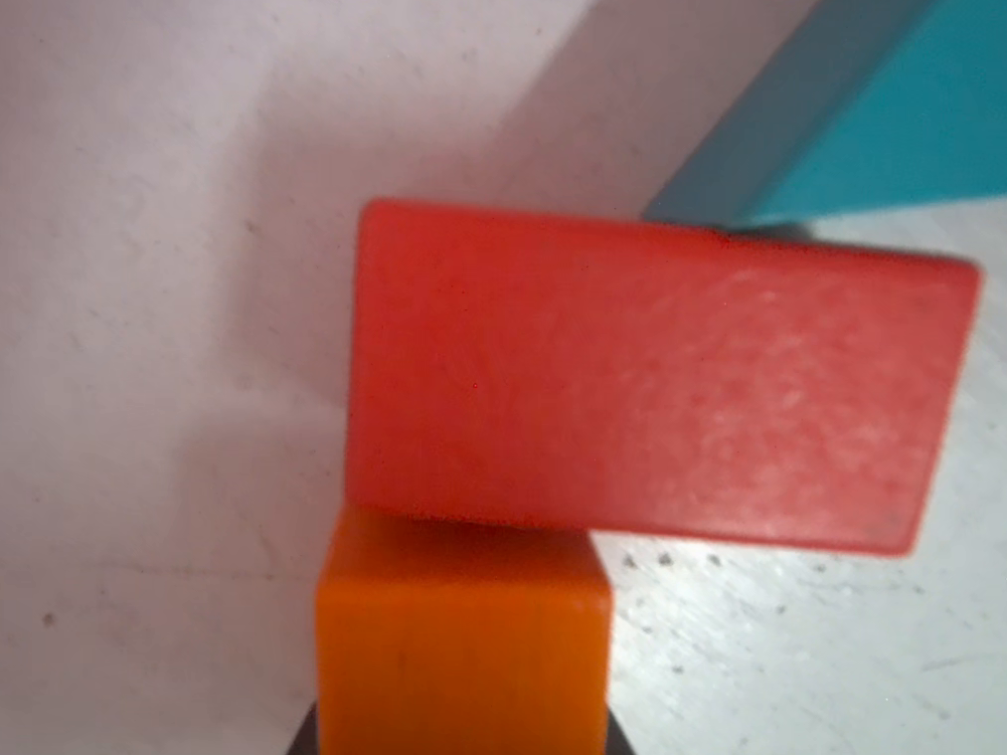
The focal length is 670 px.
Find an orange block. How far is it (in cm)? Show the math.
Pixel: (461, 731)
Edge pixels: (319, 736), (604, 736)
Size in pixels = 604 - 319 = 285 px
Real size ≈ 3.0 cm
Depth = focal length * real size / size in pixels = 670 * 3.0 / 285 = 7.1 cm
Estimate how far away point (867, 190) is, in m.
0.06
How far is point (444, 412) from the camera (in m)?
0.06
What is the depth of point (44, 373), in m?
0.09
